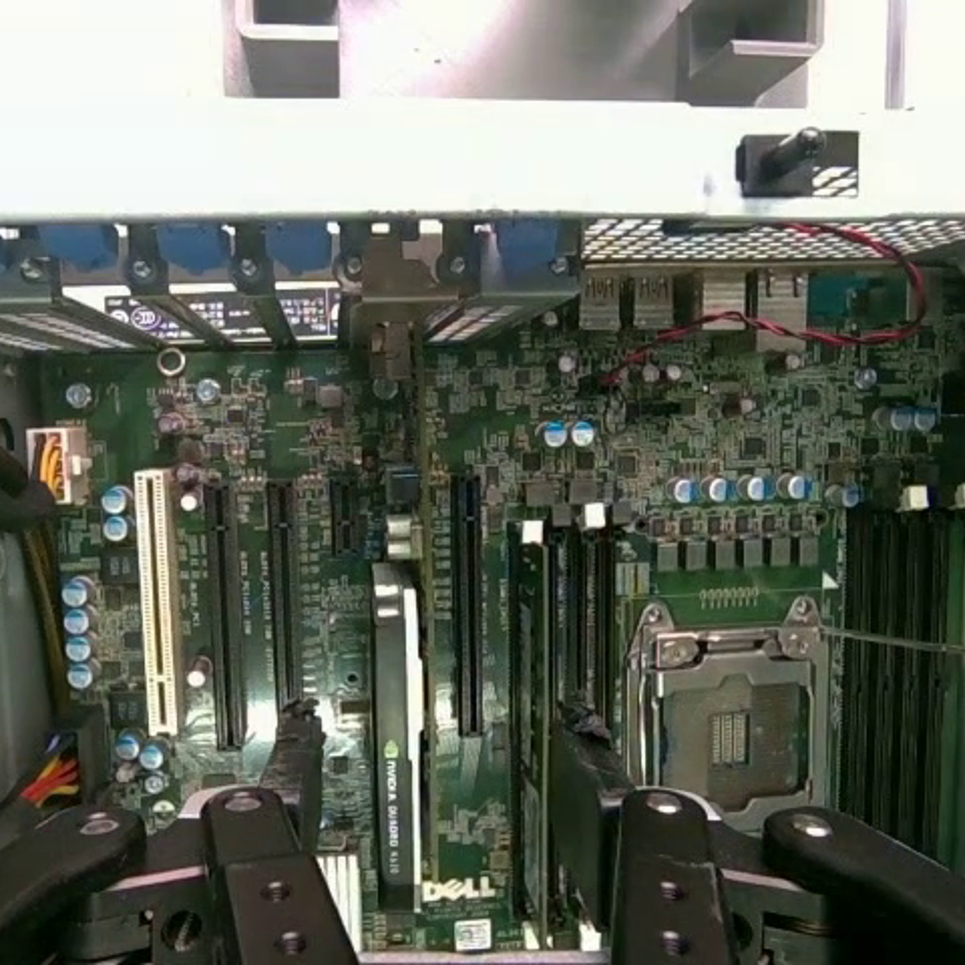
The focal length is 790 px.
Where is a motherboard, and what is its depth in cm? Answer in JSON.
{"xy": [606, 533], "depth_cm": 26.8}
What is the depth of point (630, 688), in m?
0.279
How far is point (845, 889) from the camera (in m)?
0.087
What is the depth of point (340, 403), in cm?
26.2
